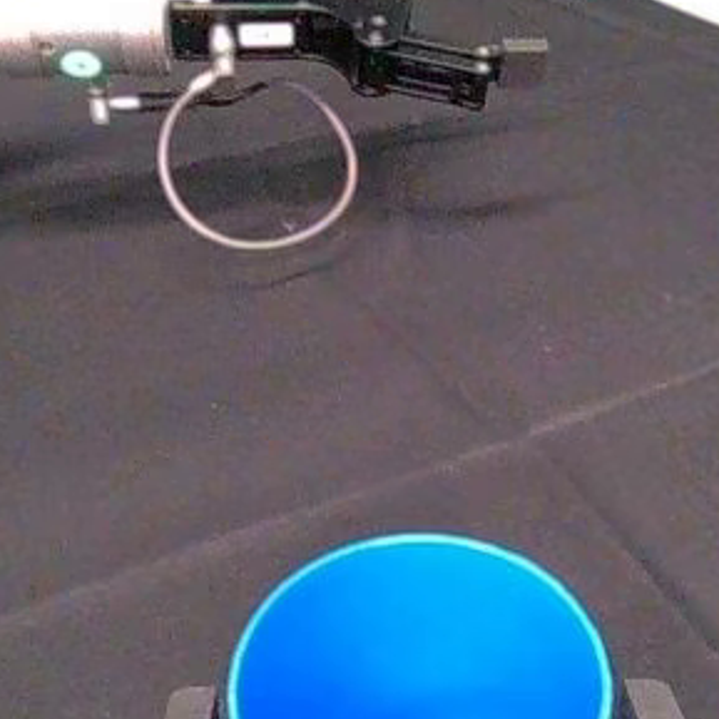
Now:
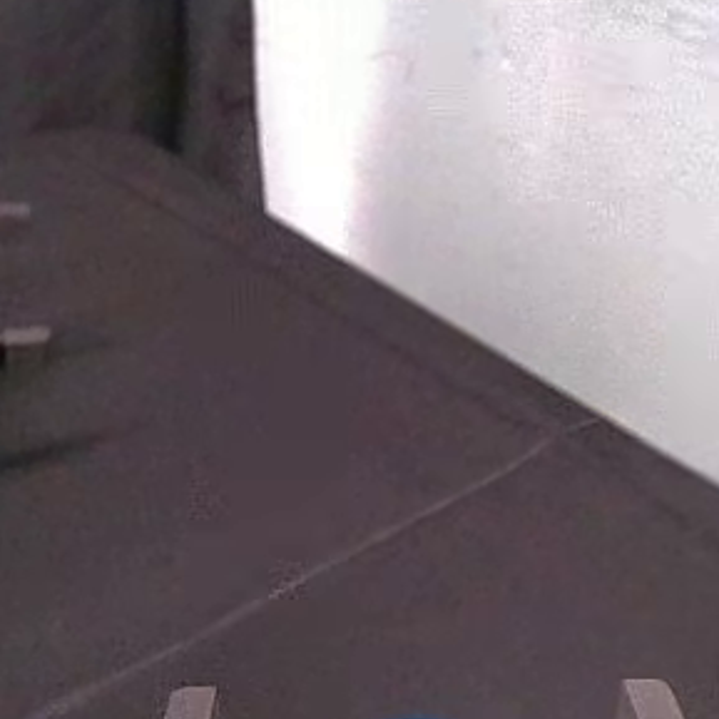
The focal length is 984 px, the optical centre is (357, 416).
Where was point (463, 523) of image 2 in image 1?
out of view
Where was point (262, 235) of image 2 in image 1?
[684, 31]
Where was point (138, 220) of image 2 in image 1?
[553, 17]
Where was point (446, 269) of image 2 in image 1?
out of view
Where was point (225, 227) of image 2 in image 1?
[642, 26]
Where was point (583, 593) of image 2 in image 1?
out of view
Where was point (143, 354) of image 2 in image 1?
[585, 128]
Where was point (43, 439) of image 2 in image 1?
[497, 196]
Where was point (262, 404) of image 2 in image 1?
out of view
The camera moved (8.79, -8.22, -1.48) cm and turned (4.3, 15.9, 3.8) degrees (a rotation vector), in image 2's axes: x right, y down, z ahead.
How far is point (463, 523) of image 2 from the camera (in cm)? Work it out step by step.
Same point in image 1: out of view, so can't triangulate
Depth by eye ≈ 46.0 cm
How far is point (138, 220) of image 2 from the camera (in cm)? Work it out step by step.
Same point in image 1: (553, 17)
Lens distortion: small
Without the rotation = (553, 17) rotated by (-4.3, -15.9, -3.8) degrees = (252, 103)
Shift in y = 103 − 220 = -117 px
Pixels from centre = 103 − 416 = -313 px
Depth = (focal length × move down − pixels from centre × move ahead) ÷ shift = (984 × (-8.22) − (-313) × (-1.48)) ÷ (-117) = (-8088.48 − 463.24) ÷ (-117) = -8551.72 ÷ (-117) = 73.1 cm
